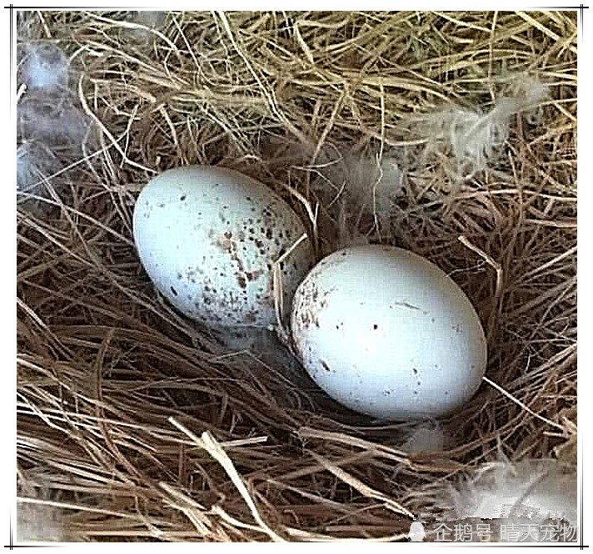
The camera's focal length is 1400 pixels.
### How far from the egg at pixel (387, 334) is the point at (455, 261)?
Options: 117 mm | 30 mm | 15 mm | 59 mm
30 mm

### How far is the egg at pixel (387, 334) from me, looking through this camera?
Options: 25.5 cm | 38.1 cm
25.5 cm

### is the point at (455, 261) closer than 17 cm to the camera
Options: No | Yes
No

